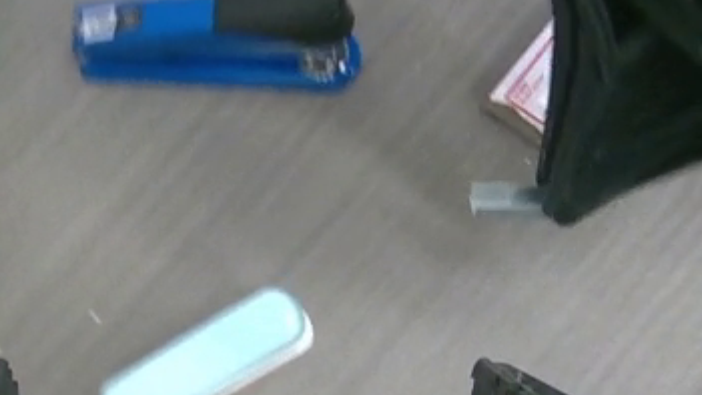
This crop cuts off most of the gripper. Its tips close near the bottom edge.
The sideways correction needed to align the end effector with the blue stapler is 17 millimetres to the right.
